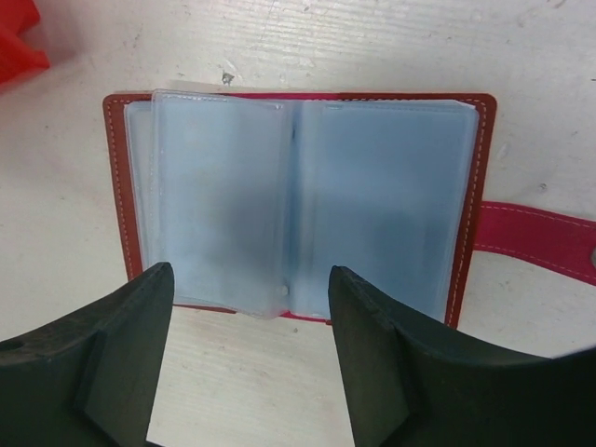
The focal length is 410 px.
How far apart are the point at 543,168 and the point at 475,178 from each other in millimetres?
25

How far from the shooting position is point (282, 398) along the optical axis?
8.64 inches

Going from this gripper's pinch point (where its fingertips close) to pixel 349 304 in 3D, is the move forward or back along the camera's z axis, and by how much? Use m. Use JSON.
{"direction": "back", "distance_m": 0.033}

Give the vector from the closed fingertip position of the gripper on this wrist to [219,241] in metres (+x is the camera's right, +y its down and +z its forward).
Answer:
(-0.018, -0.010, 0.034)

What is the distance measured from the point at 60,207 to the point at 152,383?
127 mm

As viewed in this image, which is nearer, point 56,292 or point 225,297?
point 225,297

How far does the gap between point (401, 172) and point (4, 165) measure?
193mm

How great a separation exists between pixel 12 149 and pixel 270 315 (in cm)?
15.3

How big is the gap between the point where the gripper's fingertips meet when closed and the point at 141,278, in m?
0.042

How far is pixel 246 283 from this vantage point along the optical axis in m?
0.185

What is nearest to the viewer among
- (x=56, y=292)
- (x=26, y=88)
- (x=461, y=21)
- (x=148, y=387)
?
(x=148, y=387)

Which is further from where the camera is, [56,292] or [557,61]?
[56,292]

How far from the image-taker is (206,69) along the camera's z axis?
165 mm

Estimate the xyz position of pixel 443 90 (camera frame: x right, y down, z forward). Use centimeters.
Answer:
(5.5, -5.0, 15.8)

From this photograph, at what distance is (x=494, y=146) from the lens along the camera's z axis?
0.164 metres

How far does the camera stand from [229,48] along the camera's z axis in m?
0.161

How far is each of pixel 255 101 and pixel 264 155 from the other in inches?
0.85

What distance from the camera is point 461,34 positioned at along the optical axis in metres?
0.151

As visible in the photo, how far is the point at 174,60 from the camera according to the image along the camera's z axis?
0.542 feet

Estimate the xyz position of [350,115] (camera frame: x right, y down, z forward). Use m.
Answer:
(0.020, -0.042, 0.159)

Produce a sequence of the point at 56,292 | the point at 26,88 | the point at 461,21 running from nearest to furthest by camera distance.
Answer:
the point at 461,21 → the point at 26,88 → the point at 56,292

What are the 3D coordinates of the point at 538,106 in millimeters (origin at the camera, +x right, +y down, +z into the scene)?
(88, -43, 157)

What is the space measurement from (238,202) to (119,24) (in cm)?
9.0

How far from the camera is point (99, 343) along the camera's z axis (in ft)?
0.244

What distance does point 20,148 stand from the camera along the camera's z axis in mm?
187

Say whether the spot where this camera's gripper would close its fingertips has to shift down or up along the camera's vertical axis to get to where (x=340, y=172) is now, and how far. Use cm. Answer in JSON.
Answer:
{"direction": "up", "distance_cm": 3.8}

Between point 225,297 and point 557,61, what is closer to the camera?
point 557,61
